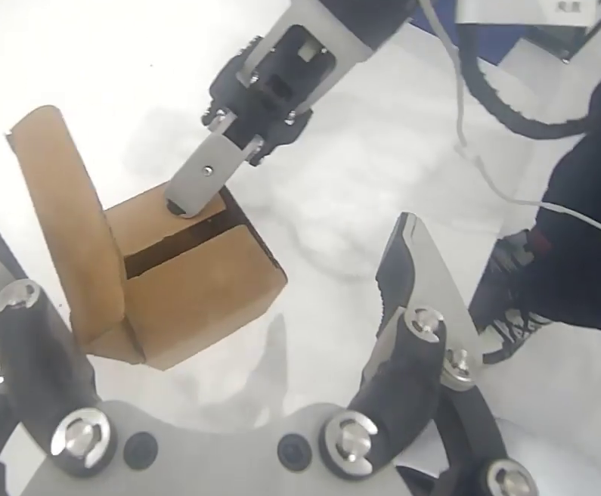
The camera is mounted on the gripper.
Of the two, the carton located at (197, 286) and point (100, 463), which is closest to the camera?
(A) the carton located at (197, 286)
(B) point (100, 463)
(B)

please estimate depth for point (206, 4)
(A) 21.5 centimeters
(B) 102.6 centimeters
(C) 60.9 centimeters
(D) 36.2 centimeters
(D)

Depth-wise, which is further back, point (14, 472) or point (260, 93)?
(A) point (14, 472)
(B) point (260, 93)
(A)

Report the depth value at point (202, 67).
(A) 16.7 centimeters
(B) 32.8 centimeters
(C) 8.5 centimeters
(B)

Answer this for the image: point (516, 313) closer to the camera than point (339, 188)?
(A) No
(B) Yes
(A)

